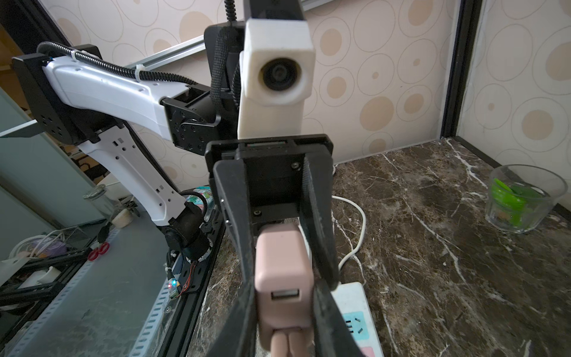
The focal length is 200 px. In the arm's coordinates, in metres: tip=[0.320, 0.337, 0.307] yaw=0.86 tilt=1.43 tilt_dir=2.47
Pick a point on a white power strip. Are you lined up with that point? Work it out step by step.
White power strip: at (349, 296)
Where the gripper would land if lowered vertically: (285, 291)
Error right in the image ≈ 0.040 m
Error up in the image ≈ 0.118 m (measured parallel to the ground, though from here the point appears below the landing spot)
Image right, in the arm's axes = (cos(yaw), sin(yaw)) = (cos(0.86), sin(0.86)) = (0.652, 0.758)
Image up, in the arm's axes = (-sin(yaw), cos(yaw)) = (-0.758, 0.652)
Move = error right * image right + error up * image up = 0.040 * (0.652, 0.758) + 0.118 * (-0.758, 0.652) = (-0.063, 0.107) m
Target = tip + move = (0.320, 0.337) + (-0.063, 0.107) = (0.257, 0.444) m
Length of the move = sqrt((-0.063)^2 + 0.107^2) = 0.124 m
Lined up (within 0.02 m)? 0.124 >= 0.02, so no
